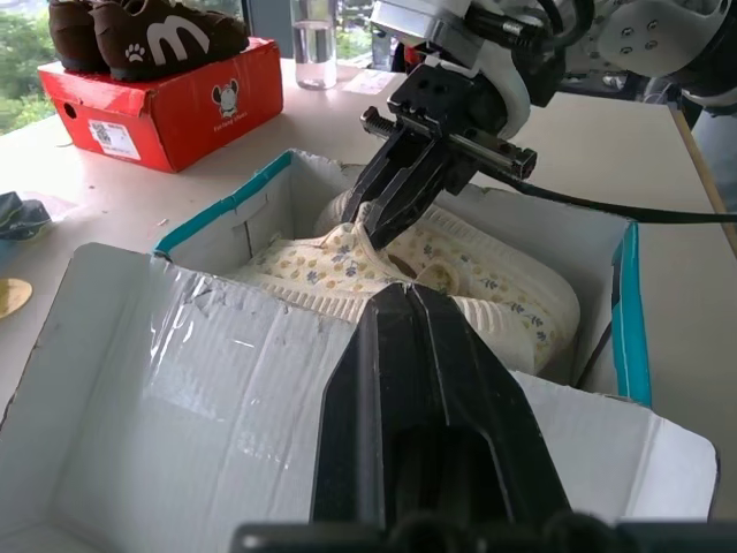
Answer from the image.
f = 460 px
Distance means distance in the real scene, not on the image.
The point at 134,330 and the point at 503,107 are 21 cm apart.
The distance between the camera and the point at 238,227 comes out to 27 cm.
The distance between the lens and the point at 61,507 is 21 cm.
From the point at 521,125 to the point at 53,334 it is 24 cm.
In this photo, of the point at 121,145 and the point at 521,125, the more distant one is the point at 121,145.
The camera sees the point at 53,334 at a depth of 20 cm.
The point at 134,330 has a depth from the camera of 22 cm.
